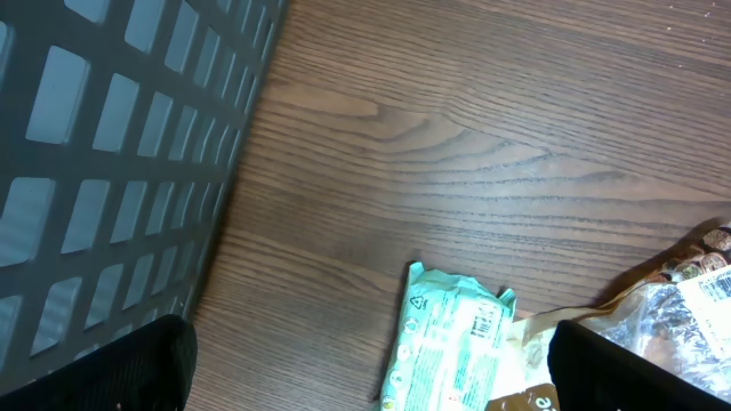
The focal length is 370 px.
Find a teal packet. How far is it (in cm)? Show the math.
Position in the image: (455, 320)
Edges: (397, 335), (498, 358)
Size in pixels = √((498 − 397)² + (358 − 335)²) = 104 px
Real size ≈ 7.1 cm
Depth = focal length × real size ÷ size in pixels = 370 × 7.1 ÷ 104 = 25.3 cm
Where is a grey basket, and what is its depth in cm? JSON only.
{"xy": [133, 74], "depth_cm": 13.0}
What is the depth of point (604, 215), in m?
0.271
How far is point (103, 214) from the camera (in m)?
0.138
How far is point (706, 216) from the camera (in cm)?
26.6
